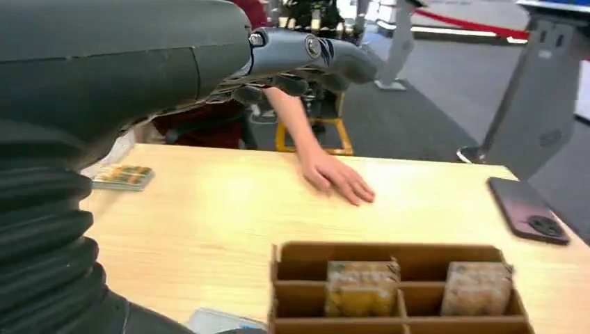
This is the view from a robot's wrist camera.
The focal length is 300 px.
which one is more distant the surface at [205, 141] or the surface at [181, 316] surface at [205, 141]
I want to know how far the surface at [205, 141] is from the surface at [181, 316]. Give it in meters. 0.576
